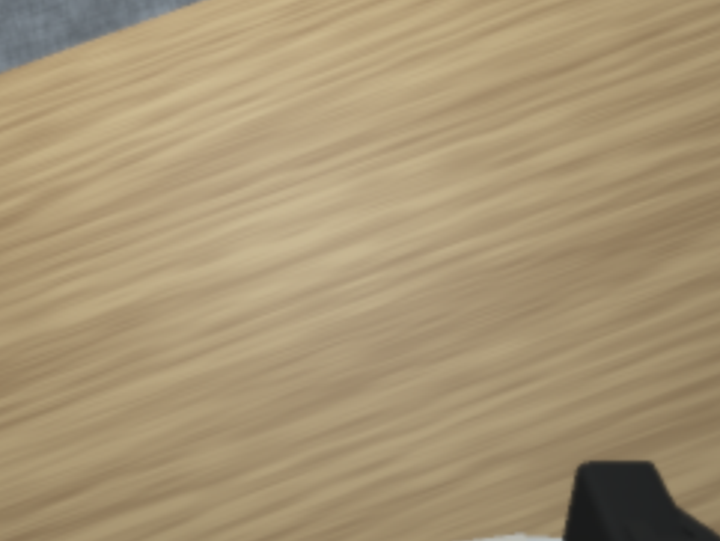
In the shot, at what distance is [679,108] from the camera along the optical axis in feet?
1.33

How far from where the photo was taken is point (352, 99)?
1.391 ft

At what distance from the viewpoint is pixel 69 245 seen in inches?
16.09

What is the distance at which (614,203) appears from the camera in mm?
393

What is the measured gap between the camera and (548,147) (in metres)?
0.41

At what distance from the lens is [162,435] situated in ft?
1.22
